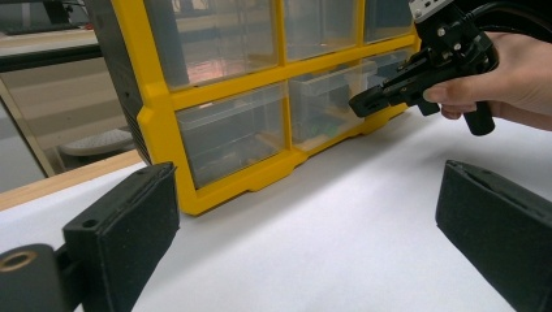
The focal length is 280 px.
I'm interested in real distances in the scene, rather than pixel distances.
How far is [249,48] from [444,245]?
23.5 centimetres

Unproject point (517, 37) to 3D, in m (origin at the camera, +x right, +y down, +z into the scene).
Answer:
(0.222, -0.110, 0.259)

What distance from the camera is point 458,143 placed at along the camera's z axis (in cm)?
36.2

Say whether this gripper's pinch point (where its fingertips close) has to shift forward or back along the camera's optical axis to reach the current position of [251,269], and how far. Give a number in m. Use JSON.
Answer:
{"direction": "forward", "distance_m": 0.104}

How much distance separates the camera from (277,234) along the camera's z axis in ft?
0.815

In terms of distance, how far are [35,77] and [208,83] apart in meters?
1.151

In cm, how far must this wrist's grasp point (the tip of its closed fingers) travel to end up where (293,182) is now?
20.3

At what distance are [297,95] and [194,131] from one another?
12.0 centimetres

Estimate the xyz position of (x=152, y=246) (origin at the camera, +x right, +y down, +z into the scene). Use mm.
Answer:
(-34, 25, 78)

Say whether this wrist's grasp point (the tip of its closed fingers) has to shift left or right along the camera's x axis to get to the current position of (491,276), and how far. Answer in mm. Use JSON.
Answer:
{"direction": "right", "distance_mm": 47}

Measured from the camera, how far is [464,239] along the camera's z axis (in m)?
0.083

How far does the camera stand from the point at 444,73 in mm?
262

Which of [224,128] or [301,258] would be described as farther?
[224,128]

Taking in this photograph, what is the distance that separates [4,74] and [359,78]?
1225 mm

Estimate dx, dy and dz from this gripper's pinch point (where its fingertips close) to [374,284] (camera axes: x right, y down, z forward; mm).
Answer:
(60, 83, 86)

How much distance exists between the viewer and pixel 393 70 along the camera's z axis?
40.3cm

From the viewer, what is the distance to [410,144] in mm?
369

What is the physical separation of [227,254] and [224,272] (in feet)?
0.057

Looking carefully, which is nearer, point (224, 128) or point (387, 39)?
point (224, 128)

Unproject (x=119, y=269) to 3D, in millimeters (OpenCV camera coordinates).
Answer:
(-35, 26, 63)

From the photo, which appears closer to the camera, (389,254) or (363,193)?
(389,254)

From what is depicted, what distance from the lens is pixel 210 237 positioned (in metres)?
0.251

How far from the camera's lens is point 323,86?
1.032 ft

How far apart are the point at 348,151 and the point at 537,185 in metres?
0.191

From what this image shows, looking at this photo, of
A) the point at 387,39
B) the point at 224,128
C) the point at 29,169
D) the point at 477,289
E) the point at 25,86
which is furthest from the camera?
the point at 29,169

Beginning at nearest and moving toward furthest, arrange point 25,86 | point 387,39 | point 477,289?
point 477,289
point 387,39
point 25,86

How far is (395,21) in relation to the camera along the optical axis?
37.9 centimetres
